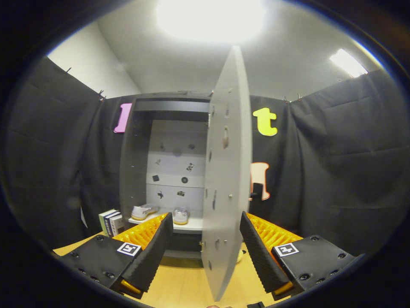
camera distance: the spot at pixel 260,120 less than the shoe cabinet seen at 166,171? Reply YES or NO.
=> NO
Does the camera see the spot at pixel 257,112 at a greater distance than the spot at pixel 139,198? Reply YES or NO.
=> YES
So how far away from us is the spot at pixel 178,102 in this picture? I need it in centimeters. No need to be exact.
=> Approximately 58 cm.
